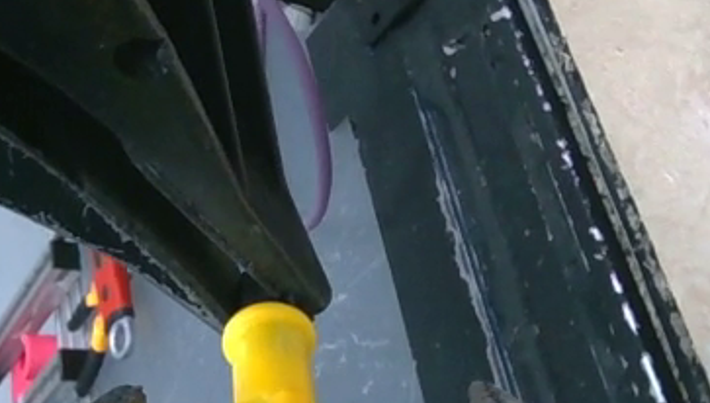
Of the surface at [556, 179] and the surface at [372, 69], the more distant from the viewpoint is the surface at [372, 69].
Of the surface at [550, 171] and the surface at [57, 274], the more distant from the viewpoint is the surface at [57, 274].
Of the surface at [693, 298] and the surface at [521, 302], the more distant from the viewpoint is the surface at [521, 302].
The range from the camera to the surface at [615, 73] is 31.8 cm.
Measured in 3D, the distance from the surface at [550, 171] to the surface at [521, 302] is 5.3 cm.
